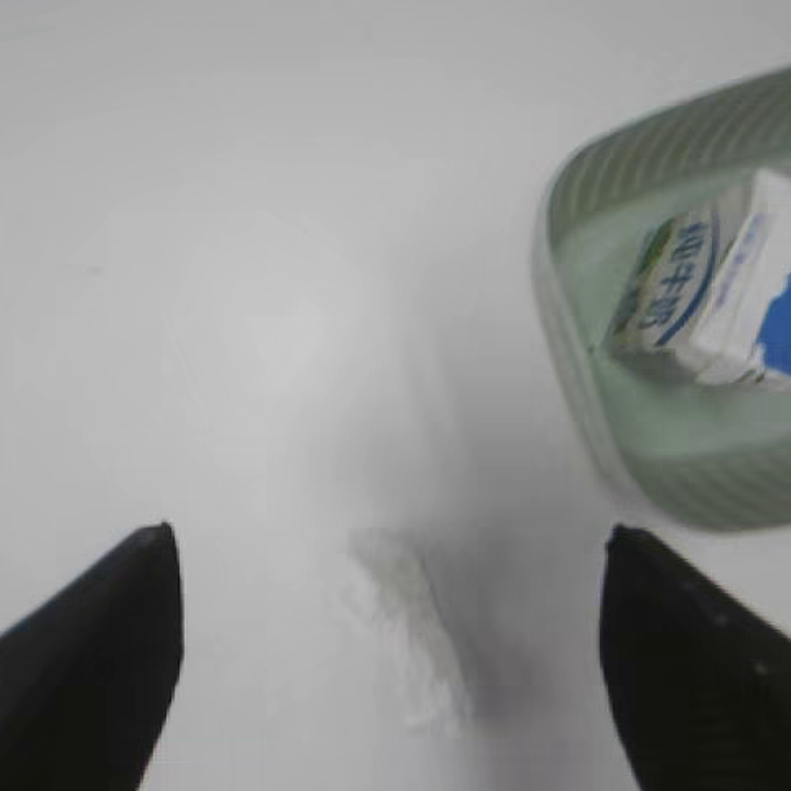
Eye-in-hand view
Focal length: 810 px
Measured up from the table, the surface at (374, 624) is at 17mm.
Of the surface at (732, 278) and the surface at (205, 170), the surface at (732, 278) is higher.
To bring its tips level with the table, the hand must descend 248mm.
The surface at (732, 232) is 97mm above the table.
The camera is 370mm above the table.
